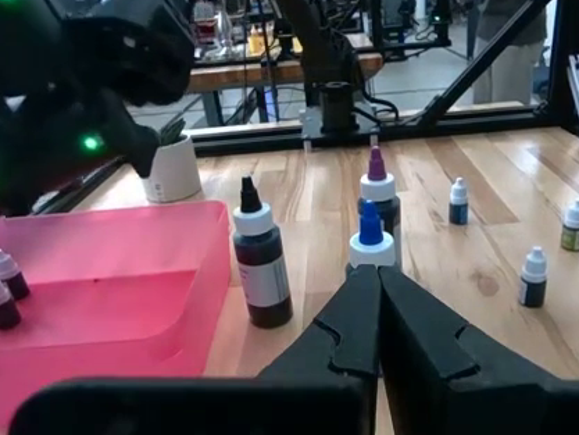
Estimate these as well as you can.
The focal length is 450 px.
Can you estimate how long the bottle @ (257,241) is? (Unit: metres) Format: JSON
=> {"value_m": 0.118}
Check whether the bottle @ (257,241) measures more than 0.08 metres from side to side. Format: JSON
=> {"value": false}
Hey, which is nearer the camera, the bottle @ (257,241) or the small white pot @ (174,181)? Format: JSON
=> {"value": "bottle"}
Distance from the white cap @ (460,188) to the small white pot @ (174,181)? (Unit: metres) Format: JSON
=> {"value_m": 0.364}
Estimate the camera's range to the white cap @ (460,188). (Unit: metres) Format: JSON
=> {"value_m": 0.462}
